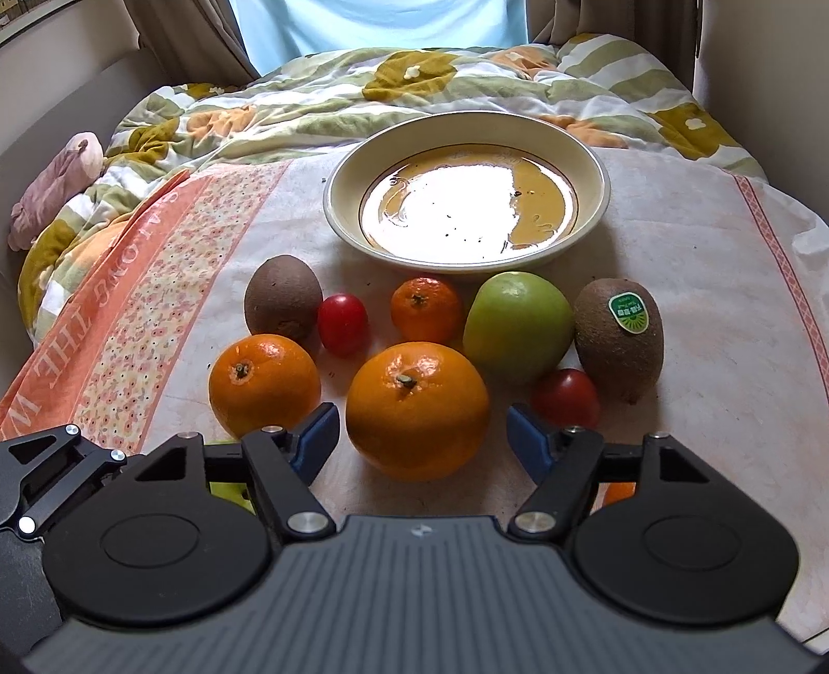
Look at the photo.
(1) Picture this frame reflected across its horizontal center line. On which side of the large orange at (417, 402), right or left, does the stickered kiwi at (619, 337) land?
Solution: right
(2) If a detector's box for the large orange at (417, 402) landed squarely on the stickered kiwi at (619, 337), is the box displaced to the left or right of where it belongs?
Solution: right
